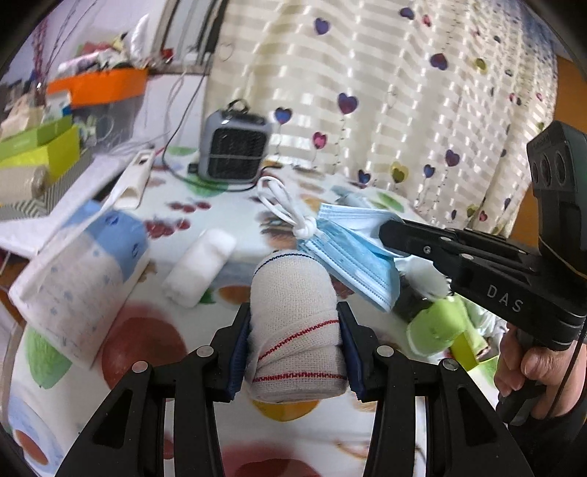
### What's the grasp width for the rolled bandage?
4.0 cm

